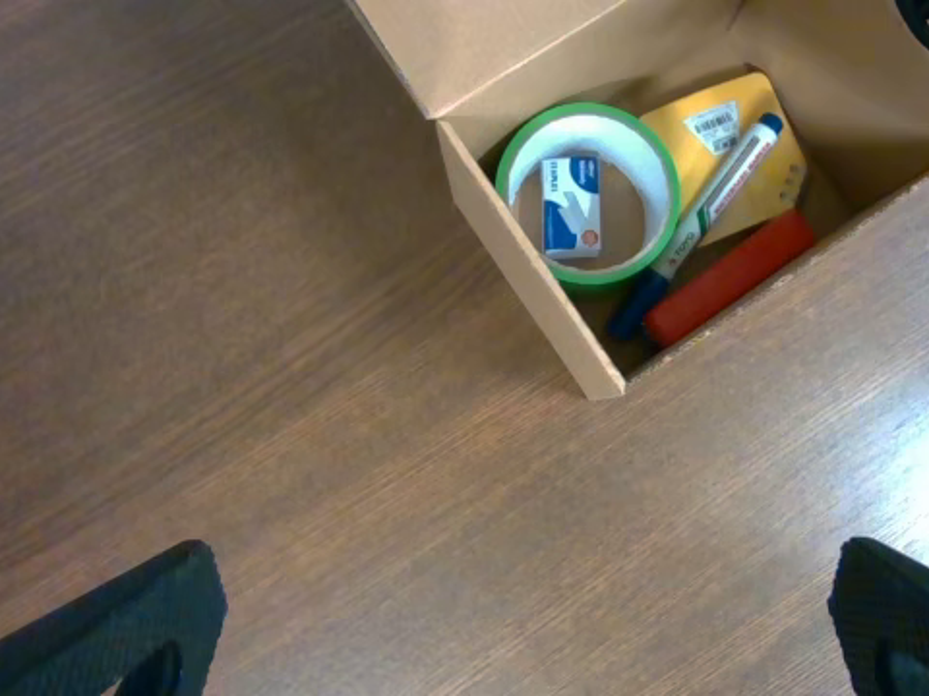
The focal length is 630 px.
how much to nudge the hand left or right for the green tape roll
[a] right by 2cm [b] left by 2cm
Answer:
[a] right by 2cm
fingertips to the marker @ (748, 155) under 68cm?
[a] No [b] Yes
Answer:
[b] Yes
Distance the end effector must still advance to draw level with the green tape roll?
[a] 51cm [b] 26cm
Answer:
[b] 26cm
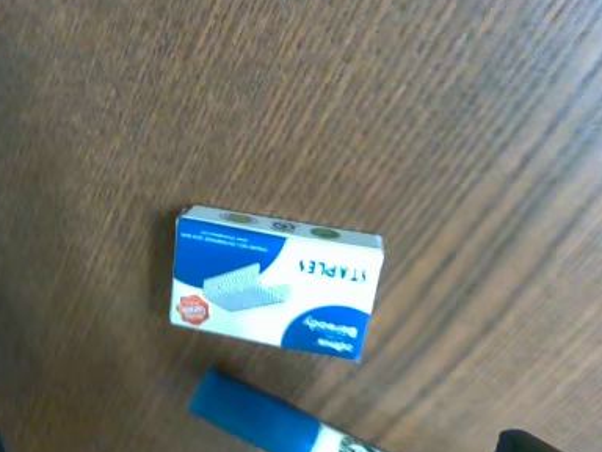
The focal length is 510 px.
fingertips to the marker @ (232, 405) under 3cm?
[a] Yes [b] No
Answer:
[b] No
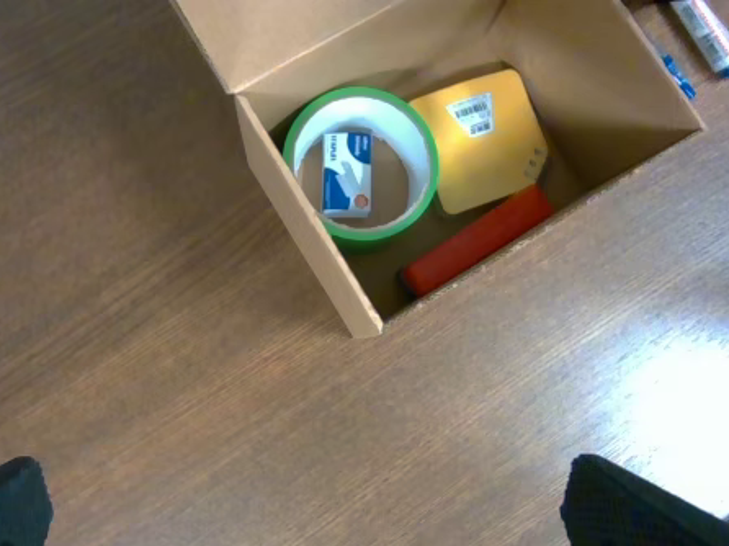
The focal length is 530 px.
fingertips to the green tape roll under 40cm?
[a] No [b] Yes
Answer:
[b] Yes
